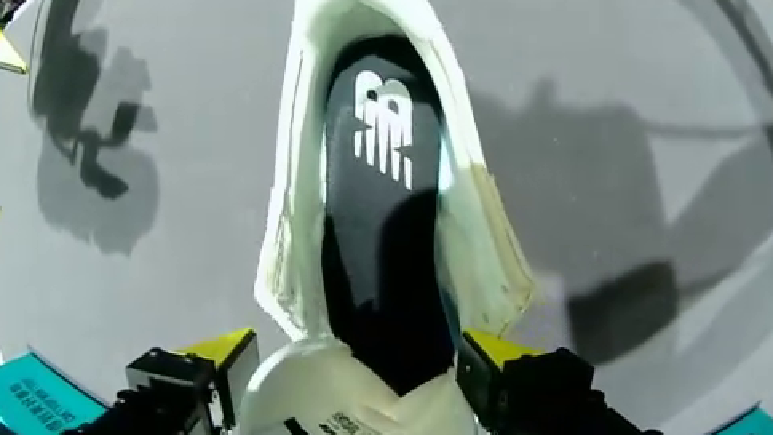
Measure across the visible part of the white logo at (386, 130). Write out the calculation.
Actual size ≈ 2.7 cm
Edge pixels: (360, 130), (412, 130)
Apparent size = 412 - 360 = 52 px
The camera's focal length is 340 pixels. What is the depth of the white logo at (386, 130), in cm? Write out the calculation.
Distance = focal length * actual size / apparent size = 340 * 2.7 / 52 = 17.7 cm
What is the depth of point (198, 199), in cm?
23.0
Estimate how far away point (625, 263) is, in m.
0.191
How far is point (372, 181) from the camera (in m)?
0.172
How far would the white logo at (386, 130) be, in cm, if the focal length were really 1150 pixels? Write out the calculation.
Distance = focal length * actual size / apparent size = 1150 * 2.7 / 52 = 59.7 cm
